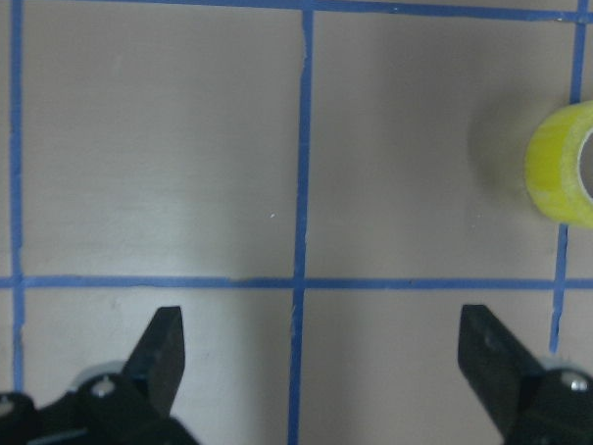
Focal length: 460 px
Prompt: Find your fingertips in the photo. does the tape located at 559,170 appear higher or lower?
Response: Higher.

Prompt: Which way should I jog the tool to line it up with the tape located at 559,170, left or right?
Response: Right.

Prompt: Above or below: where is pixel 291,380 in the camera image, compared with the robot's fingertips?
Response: Below.

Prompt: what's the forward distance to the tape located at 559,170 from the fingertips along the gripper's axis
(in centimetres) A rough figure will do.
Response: 22 centimetres.

